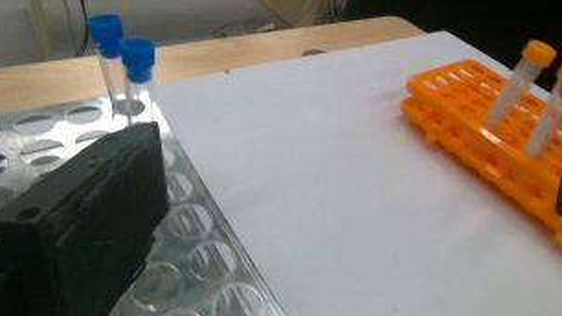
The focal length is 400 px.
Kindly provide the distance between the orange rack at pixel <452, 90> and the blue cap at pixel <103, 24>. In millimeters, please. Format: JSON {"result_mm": 309}
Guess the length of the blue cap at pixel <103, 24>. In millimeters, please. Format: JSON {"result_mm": 21}
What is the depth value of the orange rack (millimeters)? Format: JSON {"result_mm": 393}
